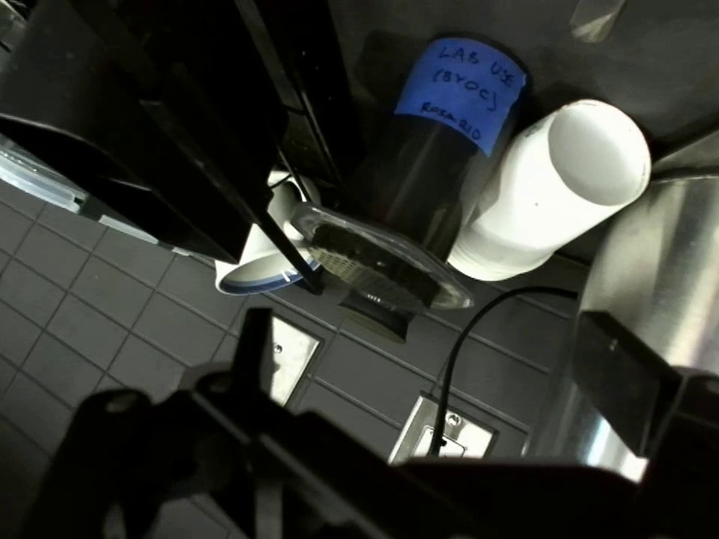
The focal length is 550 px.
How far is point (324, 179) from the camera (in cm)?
41.5
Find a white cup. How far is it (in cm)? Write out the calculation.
Location: (574, 167)
Opposite edges: (510, 146), (573, 238)
Apparent size = sqrt((573 - 510)^2 + (238 - 146)^2) = 112 px
Physical size: about 5.7 cm
Depth = focal length * physical size / apparent size = 550 * 5.7 / 112 = 28.0 cm
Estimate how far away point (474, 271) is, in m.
0.339
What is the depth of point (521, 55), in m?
0.268
